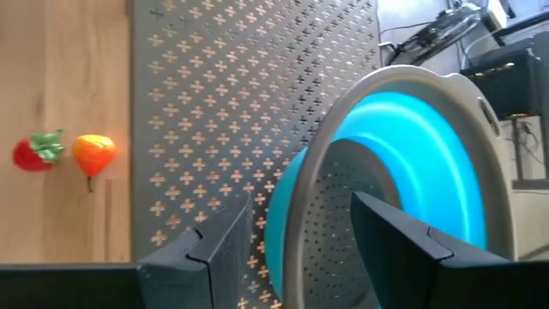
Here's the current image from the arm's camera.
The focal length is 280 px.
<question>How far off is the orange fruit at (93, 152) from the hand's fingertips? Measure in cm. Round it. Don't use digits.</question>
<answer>twenty-one centimetres</answer>
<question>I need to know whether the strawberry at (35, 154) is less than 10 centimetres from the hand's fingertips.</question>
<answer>no</answer>
